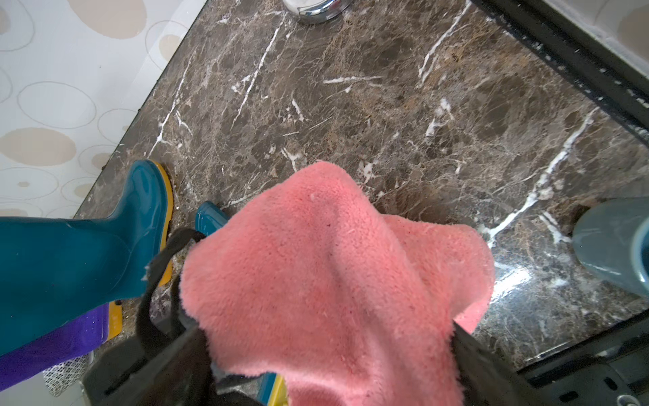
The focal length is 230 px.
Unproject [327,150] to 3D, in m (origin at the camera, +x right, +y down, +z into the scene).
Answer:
(0.006, -0.070, 0.332)

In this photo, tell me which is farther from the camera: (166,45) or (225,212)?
(166,45)

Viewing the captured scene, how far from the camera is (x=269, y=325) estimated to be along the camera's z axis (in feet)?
0.313

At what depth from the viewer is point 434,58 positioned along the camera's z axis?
27.9 centimetres

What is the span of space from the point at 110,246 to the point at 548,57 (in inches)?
25.38

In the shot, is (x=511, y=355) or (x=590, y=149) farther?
(x=511, y=355)

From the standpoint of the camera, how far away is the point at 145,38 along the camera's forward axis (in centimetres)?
45.8

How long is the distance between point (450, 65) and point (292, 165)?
9.40 inches

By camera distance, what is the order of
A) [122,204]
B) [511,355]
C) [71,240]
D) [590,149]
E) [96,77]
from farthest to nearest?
[96,77] > [122,204] > [71,240] > [511,355] > [590,149]

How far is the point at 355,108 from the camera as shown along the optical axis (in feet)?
1.040

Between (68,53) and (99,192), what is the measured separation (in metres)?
0.299

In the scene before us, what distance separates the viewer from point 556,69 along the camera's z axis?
0.235m

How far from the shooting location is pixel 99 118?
20.27 inches

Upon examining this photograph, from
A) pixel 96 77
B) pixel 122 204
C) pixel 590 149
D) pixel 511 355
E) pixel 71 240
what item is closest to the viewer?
pixel 590 149

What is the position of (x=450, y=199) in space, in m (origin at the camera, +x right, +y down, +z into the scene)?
(0.151, -0.002, 0.270)

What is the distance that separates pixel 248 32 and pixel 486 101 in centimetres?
38.3

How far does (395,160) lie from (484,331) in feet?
0.686

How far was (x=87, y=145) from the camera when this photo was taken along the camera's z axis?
21.31 inches

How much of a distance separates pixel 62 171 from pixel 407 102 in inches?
31.25

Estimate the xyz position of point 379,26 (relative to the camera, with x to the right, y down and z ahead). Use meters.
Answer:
(0.076, -0.221, 0.306)

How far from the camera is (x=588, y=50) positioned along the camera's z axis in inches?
9.92

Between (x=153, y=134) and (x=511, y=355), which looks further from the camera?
(x=153, y=134)

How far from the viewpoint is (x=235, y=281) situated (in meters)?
0.098
